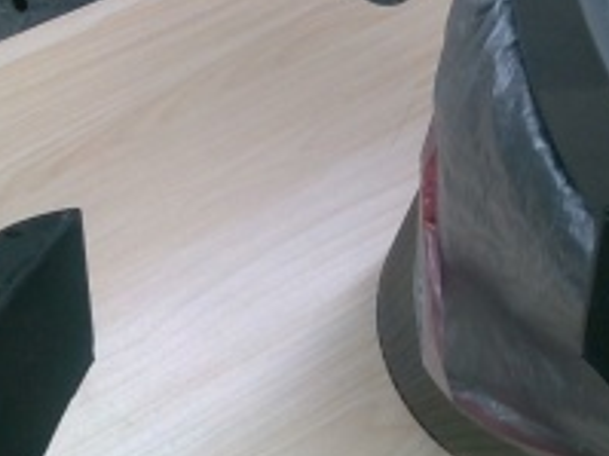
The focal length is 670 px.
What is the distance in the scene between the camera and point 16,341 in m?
0.074

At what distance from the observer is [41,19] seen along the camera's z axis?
1.237 metres

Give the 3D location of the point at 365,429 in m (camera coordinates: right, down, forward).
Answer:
(0.035, 0.116, 0.387)

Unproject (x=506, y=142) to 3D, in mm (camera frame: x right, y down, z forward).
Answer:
(47, -20, 156)

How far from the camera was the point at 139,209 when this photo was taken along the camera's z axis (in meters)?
0.421

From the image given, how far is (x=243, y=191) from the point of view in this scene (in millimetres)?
435

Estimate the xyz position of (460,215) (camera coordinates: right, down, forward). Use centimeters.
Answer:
(4.3, -0.4, 18.8)

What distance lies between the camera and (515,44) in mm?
156

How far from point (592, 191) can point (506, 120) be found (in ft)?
0.087

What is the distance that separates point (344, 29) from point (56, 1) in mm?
966

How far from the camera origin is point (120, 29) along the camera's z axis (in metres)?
0.470

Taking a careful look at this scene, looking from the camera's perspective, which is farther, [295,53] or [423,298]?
[295,53]

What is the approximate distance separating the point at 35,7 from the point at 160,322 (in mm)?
1073

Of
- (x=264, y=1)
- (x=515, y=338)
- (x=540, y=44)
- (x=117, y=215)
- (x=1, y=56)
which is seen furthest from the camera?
(x=264, y=1)

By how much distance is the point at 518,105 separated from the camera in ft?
0.502

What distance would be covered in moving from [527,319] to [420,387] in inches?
7.16

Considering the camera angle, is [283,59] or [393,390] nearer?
[393,390]

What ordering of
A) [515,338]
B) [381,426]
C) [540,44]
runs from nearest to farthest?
[540,44] → [515,338] → [381,426]

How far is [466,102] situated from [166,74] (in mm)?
331

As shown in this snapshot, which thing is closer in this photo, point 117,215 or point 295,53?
point 117,215

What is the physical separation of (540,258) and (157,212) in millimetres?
303

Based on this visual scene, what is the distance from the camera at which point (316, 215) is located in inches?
17.09

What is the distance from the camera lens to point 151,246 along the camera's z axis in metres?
0.412
